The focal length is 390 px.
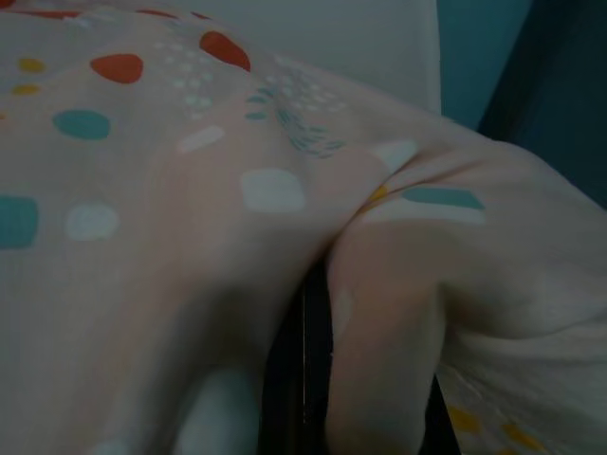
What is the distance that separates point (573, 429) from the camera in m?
0.084

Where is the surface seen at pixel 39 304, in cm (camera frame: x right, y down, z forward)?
(-5.2, 1.6, 7.5)

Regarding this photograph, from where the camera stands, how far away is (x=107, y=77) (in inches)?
4.56

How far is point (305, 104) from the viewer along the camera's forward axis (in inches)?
5.26

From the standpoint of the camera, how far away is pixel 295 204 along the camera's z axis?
8.3cm

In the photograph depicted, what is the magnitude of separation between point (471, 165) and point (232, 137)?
0.222ft

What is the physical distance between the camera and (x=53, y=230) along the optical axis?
0.082 metres

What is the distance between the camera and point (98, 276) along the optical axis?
0.079 meters

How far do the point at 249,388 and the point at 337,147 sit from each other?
69mm

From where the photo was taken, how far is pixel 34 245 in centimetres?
7.9

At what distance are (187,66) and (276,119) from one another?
0.040 meters

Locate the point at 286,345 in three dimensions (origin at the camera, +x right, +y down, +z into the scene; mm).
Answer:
(-3, 22, 68)

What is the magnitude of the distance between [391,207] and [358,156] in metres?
0.024

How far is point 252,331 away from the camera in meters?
0.072

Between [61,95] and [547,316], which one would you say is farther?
[61,95]

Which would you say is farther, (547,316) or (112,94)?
(112,94)

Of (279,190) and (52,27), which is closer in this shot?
(279,190)

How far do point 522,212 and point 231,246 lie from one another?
0.068 m

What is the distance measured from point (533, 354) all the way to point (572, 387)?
1.2 cm

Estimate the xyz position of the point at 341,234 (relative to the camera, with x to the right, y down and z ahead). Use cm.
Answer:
(0.8, 0.2, 8.3)

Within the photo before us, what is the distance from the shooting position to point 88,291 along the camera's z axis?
0.254ft
